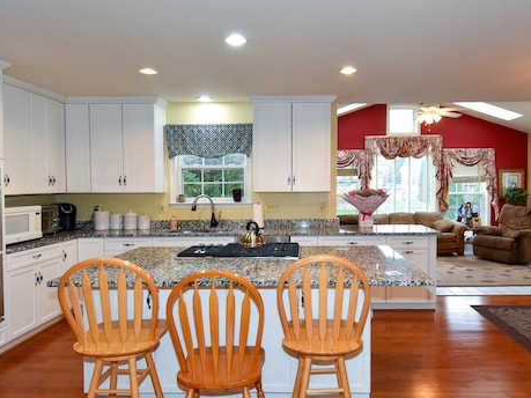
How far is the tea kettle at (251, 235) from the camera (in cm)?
347.5
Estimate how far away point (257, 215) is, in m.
5.35
